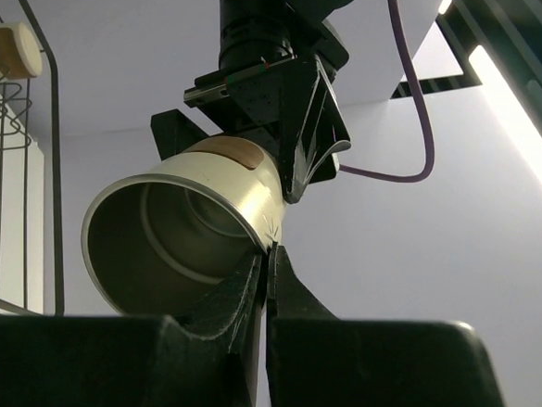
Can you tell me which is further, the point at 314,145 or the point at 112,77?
the point at 112,77

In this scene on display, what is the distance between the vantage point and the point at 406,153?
3.126 feet

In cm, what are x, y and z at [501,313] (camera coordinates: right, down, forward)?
(48.8, 23.3, 75.0)

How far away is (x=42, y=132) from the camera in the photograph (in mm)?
786

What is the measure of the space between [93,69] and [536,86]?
8.605ft

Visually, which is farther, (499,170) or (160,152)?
(499,170)

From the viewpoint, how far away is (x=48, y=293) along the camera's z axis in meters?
0.668

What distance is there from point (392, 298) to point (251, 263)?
0.688m

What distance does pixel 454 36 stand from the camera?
2843mm

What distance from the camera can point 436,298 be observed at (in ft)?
2.451

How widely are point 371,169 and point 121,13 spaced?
635mm

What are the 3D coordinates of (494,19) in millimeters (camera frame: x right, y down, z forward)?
(1623, -1334, 2593)

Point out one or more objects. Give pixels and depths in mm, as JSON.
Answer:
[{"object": "pale-bottomed cup", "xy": [13, 49], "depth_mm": 446}]

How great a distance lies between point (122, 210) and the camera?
16.4 cm

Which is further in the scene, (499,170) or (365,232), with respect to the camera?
(499,170)

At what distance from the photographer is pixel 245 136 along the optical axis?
0.278m

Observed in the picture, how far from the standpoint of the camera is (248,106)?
246mm

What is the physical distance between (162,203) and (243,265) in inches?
3.60
